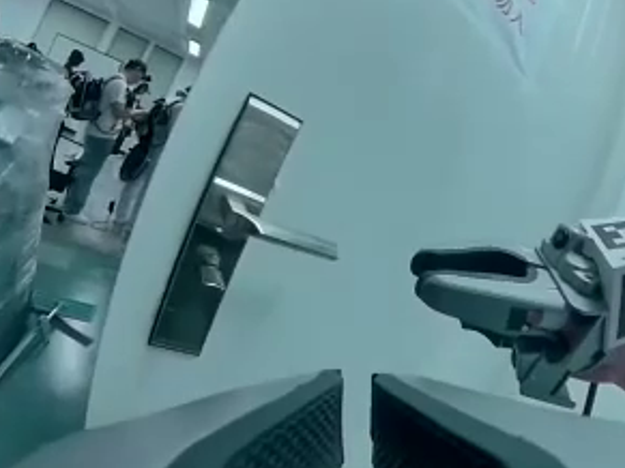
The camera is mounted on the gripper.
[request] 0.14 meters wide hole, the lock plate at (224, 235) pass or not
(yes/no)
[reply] Yes
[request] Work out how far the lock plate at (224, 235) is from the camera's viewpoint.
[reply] 34.8 centimeters
